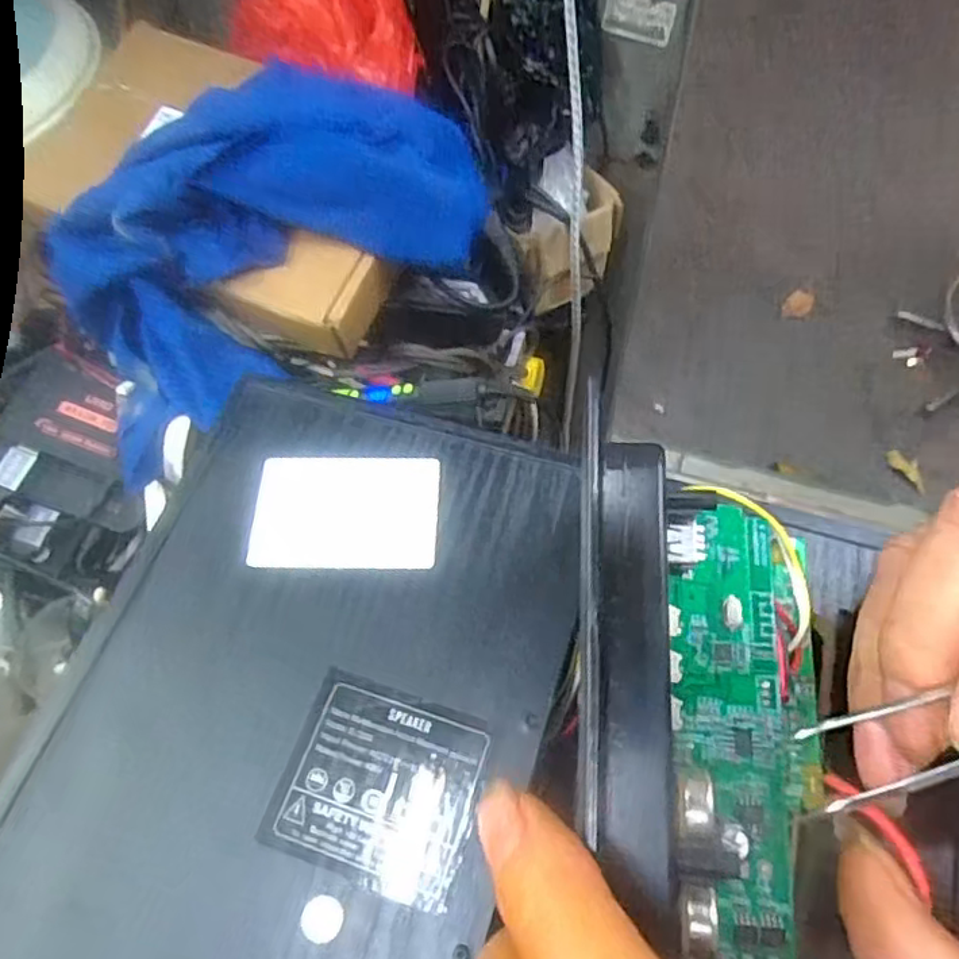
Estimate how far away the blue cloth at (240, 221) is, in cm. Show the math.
Endpoints: (98, 346), (438, 111)
Real size ≈ 27.5 cm
Size in pixels = √((438 - 98)² + (346 - 111)²) = 413 px
Focal length ≈ 760 px
Depth = focal length × real size / size in pixels = 760 × 27.5 / 413 = 50.6 cm
